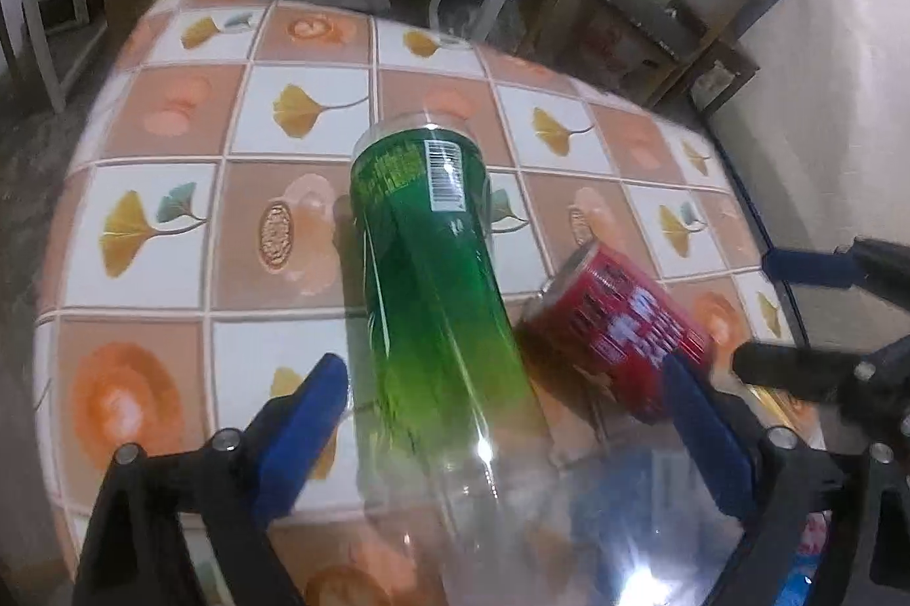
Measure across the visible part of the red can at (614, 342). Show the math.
Physical span ≈ 5.5 cm
Endpoints: (587, 374), (661, 289)
Span in the image = √((661 - 587)² + (374 - 289)²) = 113 px
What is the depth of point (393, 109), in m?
0.262
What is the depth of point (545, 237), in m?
0.261
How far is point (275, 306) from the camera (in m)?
0.168
